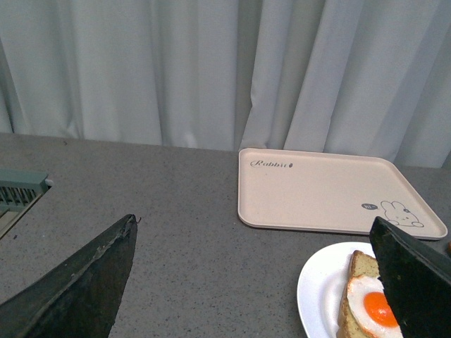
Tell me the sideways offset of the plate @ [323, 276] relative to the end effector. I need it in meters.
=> right 0.127 m
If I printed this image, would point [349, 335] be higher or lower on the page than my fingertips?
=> lower
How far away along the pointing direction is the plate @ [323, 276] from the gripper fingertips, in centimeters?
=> 18.6 cm
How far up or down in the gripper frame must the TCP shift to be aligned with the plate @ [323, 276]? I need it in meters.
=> down 0.248 m
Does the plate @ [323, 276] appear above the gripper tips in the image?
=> no
